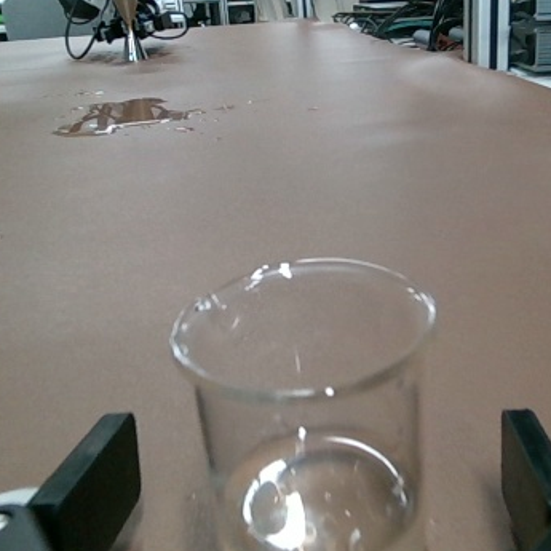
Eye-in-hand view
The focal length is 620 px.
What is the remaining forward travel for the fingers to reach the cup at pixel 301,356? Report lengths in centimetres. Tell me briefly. 4.6 cm along the approach axis.
